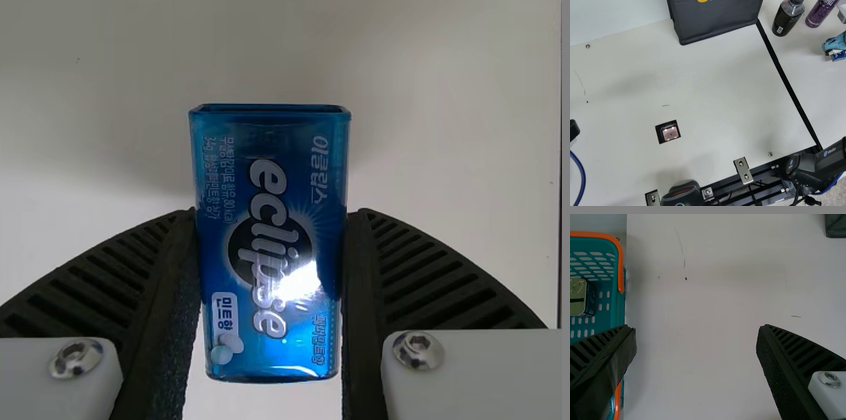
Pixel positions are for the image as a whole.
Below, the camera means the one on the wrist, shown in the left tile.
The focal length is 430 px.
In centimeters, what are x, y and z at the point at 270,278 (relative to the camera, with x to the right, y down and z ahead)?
(-0.2, 1.7, 10.9)

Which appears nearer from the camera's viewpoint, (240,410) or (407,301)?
(407,301)

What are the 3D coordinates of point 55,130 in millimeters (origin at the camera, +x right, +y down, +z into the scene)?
(-76, -27, 148)

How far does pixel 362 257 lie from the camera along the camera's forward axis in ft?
0.314

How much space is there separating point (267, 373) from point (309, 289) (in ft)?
0.087

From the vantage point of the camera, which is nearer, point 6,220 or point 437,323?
point 437,323

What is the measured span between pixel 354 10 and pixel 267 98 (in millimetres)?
44

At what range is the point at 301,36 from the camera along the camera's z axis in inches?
5.85

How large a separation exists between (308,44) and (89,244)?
10.6 centimetres

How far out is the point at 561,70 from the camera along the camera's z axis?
162 millimetres

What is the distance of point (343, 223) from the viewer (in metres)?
0.108

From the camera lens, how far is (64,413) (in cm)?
5.6

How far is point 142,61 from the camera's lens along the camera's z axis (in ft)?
0.476

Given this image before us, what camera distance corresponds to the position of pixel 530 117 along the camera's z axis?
0.165 metres

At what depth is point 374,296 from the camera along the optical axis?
83mm

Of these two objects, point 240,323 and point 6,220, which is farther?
point 6,220

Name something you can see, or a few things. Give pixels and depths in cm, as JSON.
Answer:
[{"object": "glossy blue oblong box", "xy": [269, 342], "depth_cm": 11.3}]
